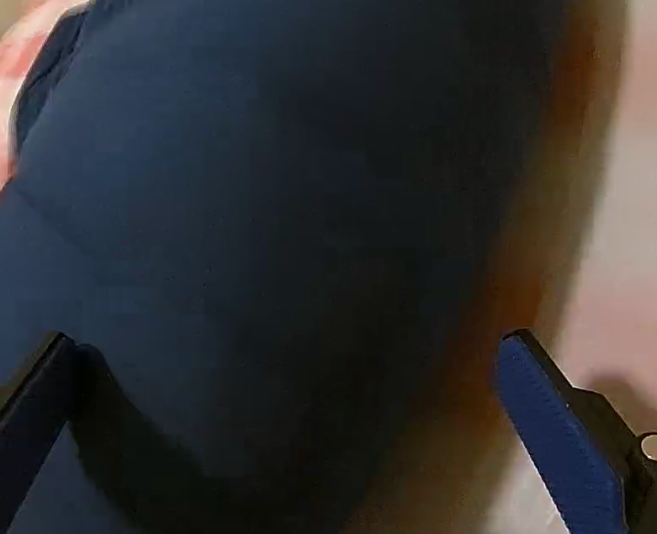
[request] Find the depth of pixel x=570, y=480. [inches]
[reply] 3.3
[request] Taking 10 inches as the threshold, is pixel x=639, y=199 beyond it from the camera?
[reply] No
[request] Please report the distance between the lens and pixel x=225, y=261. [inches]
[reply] 4.3
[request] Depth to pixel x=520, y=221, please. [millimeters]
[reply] 178
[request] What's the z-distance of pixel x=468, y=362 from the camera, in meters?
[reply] 0.168
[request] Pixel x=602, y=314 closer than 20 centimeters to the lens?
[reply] Yes
